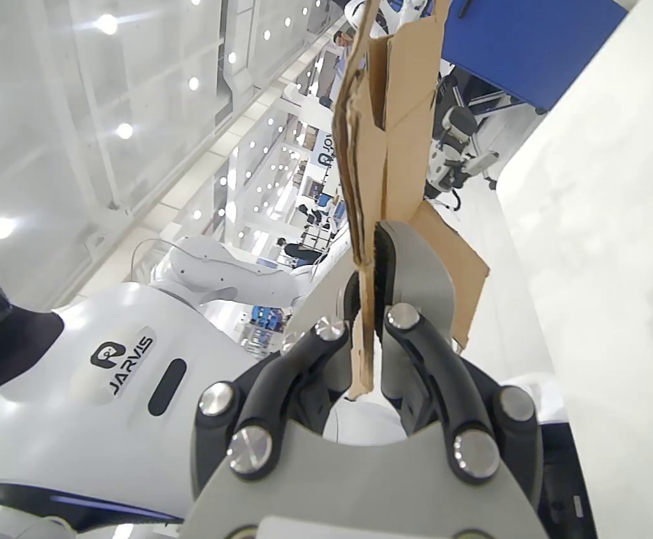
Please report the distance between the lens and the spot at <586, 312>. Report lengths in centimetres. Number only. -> 35.0
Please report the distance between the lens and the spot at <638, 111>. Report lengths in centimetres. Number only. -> 34.6
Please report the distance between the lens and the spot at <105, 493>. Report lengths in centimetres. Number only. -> 34.8
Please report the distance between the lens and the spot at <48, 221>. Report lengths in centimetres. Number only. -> 420.3
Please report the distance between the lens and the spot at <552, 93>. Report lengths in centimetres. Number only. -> 107.3
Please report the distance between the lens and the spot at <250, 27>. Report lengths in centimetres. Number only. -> 549.6
